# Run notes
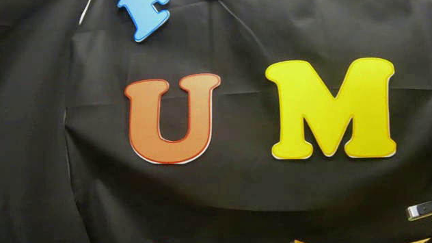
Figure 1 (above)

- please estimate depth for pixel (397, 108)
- 36.6 centimetres
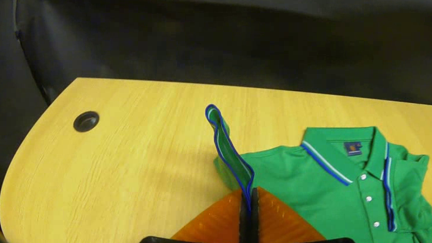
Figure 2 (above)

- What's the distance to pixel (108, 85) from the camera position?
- 36.6 centimetres
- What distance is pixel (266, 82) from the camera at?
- 35.6 centimetres
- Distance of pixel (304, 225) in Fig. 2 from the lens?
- 8.3 centimetres
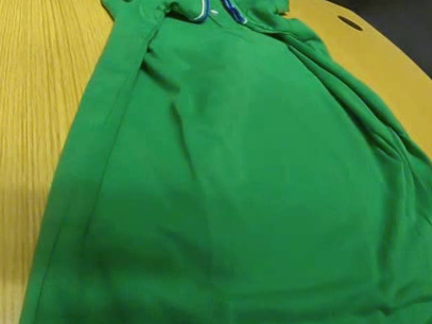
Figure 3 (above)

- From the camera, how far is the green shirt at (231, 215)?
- 16.8 centimetres
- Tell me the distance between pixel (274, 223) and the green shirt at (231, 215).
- 2.8 centimetres
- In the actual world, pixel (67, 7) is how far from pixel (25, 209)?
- 22.4 centimetres
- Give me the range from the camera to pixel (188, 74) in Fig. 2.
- 35.6 centimetres
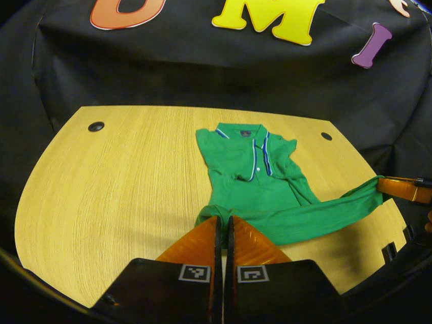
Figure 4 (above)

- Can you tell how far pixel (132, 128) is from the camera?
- 41.5 centimetres
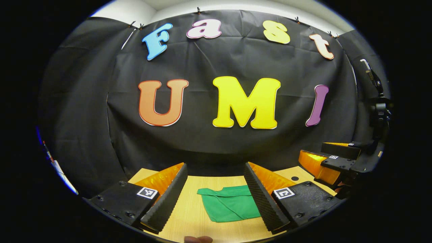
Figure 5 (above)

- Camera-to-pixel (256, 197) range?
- 7.7 centimetres
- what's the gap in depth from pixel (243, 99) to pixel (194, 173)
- 8.7 centimetres
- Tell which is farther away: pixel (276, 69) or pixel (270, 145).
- pixel (270, 145)
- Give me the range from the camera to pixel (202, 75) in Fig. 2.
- 35.7 centimetres
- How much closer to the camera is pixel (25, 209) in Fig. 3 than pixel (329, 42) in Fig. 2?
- 13.6 centimetres
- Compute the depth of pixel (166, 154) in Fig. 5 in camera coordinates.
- 45.4 centimetres
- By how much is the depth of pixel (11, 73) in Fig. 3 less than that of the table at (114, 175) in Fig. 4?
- 11.5 centimetres
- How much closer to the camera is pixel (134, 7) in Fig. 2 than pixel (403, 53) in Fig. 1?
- 10.8 centimetres
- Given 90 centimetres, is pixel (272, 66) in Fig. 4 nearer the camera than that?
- yes
